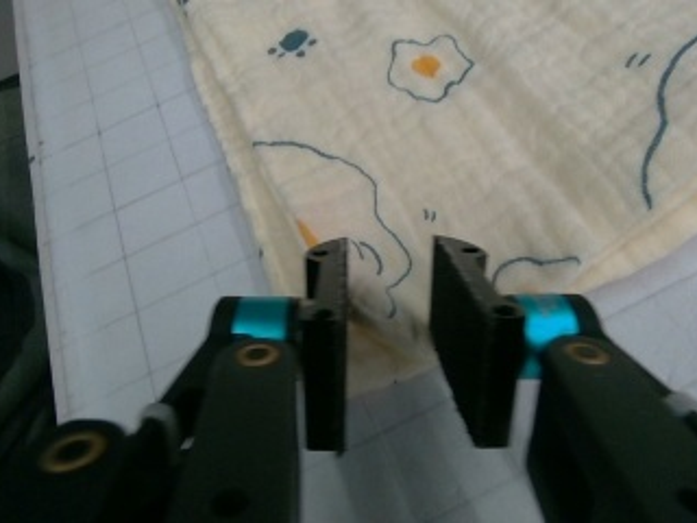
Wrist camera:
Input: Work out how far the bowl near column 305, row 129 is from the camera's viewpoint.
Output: not in the image
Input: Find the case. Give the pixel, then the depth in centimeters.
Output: not found
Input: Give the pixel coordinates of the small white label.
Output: not visible
